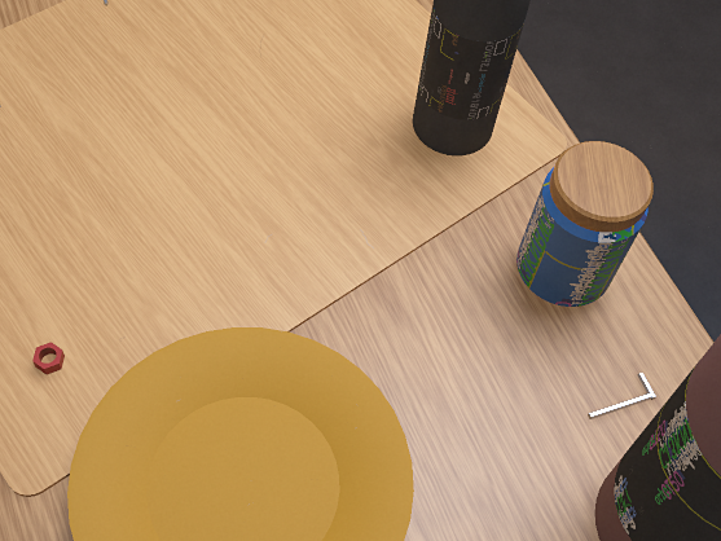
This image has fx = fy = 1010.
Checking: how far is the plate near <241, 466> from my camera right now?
About 58.7 cm.
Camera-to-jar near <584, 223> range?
About 59.0 cm.
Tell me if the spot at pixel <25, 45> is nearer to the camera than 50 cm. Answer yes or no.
No.
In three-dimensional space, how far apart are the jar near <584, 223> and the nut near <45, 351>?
About 33.4 cm.
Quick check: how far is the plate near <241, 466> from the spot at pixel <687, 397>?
About 25.9 cm.
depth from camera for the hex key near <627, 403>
About 63.1 cm.
